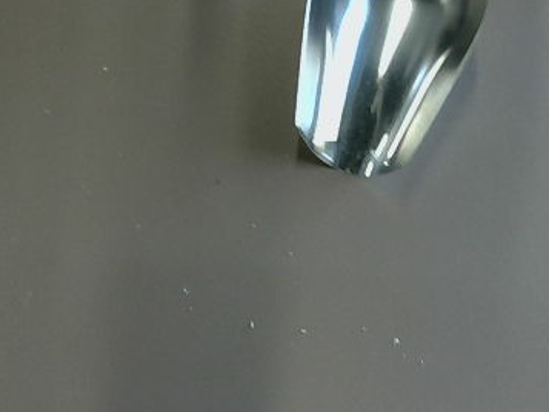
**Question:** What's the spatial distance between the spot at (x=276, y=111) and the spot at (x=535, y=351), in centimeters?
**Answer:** 19.8 cm

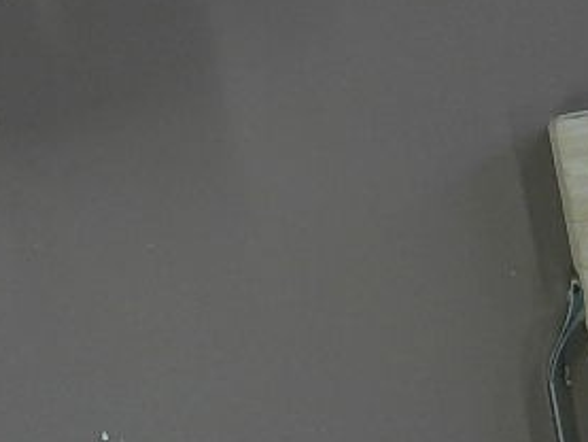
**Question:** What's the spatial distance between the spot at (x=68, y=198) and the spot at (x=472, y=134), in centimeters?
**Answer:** 16.7 cm

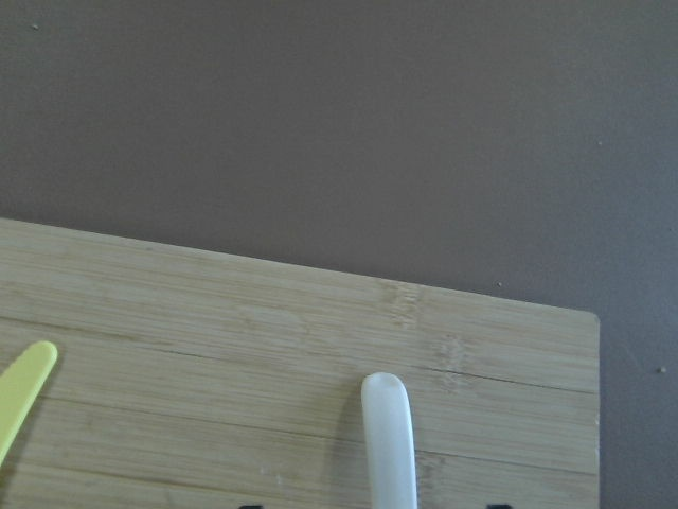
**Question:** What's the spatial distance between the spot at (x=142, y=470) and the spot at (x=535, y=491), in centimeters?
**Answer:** 14.5 cm

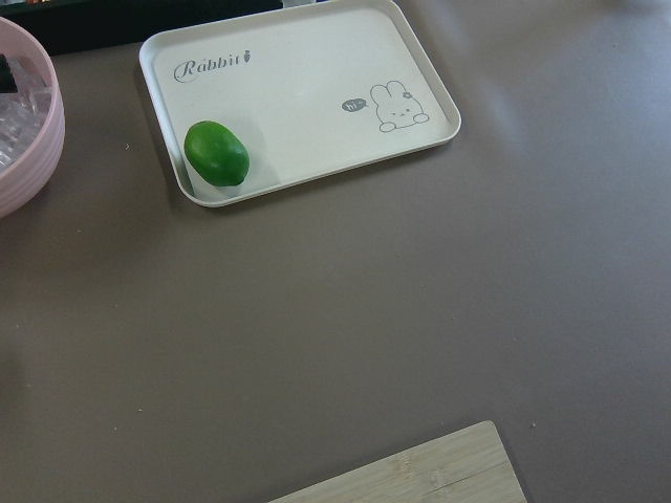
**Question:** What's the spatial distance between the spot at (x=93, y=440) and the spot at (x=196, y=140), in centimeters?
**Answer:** 25.9 cm

